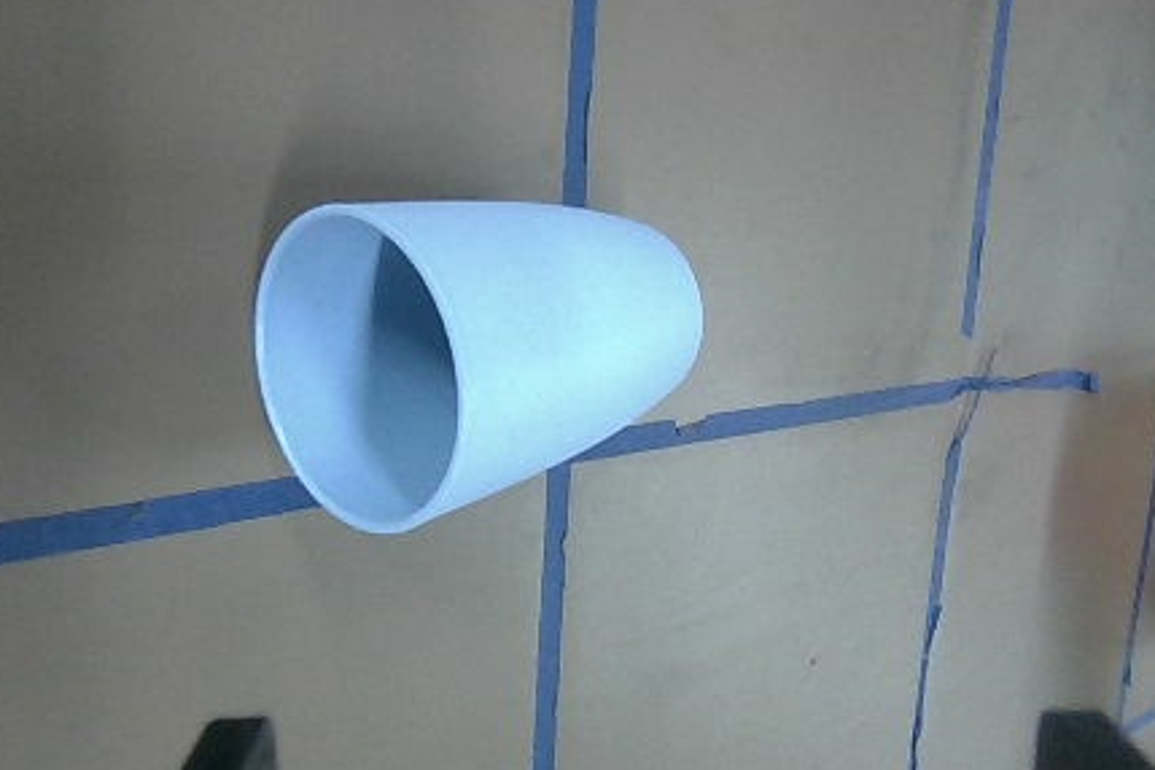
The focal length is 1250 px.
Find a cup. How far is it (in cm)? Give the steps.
Pixel: (375, 335)
Endpoints: (257, 367), (690, 367)
Size in the image = 690 - 257 = 433 px
Real size ~ 12.5 cm
Distance from the camera = focal length * real size / size in the image = 1250 * 12.5 / 433 = 36.1 cm
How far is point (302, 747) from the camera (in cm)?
35.3
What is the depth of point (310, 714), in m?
0.353
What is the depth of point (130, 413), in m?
0.305
